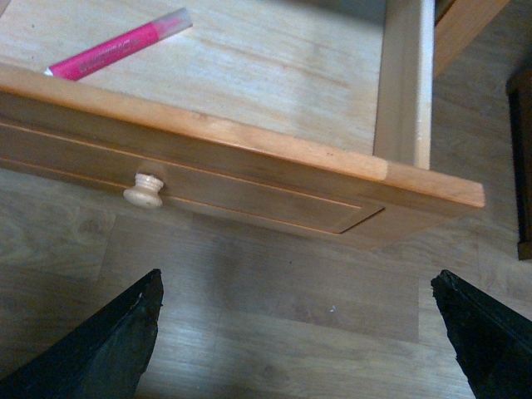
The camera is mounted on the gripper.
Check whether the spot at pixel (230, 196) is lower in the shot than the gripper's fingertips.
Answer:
No.
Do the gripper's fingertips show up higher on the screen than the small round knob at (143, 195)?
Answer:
No.
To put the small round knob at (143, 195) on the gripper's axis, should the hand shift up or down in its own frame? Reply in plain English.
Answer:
In the gripper frame, the vertical direction toward the small round knob at (143, 195) is down.
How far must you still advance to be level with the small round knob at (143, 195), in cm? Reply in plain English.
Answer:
Moving straight along its axis, the tool tip reaches the level of the small round knob at (143, 195) after 10.7 centimeters.
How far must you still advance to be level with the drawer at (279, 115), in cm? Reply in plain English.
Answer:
Moving straight along its axis, the tool tip reaches the level of the drawer at (279, 115) after 21.3 centimeters.
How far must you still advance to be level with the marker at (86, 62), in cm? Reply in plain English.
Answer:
Moving straight along its axis, the tool tip reaches the level of the marker at (86, 62) after 20.8 centimeters.
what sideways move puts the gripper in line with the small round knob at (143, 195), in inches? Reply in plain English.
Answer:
To be in line with the small round knob at (143, 195), the fingertips should slide 3.4 inches left.
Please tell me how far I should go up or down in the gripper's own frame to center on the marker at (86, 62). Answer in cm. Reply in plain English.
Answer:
The up/down offset of the marker at (86, 62) from the tool axis, in the tool frame, is 3.6 centimeters up.
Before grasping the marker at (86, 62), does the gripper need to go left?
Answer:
yes
